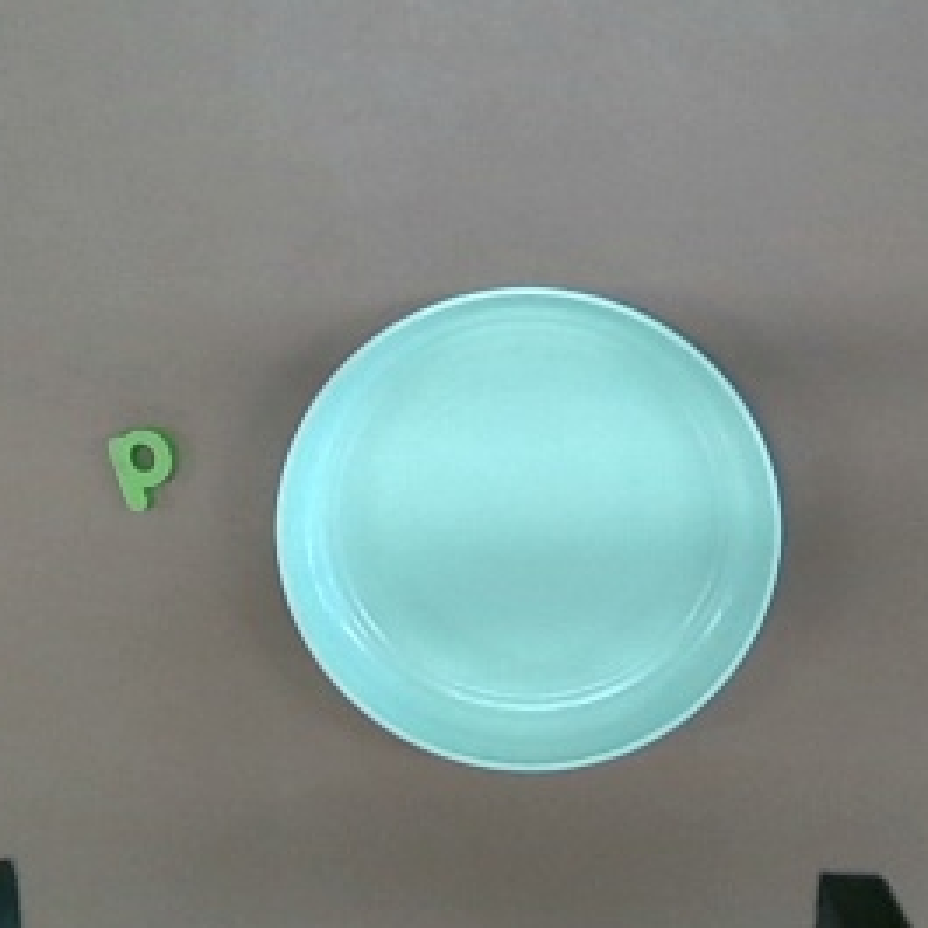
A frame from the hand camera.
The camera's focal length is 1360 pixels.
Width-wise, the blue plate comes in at 20 centimetres.
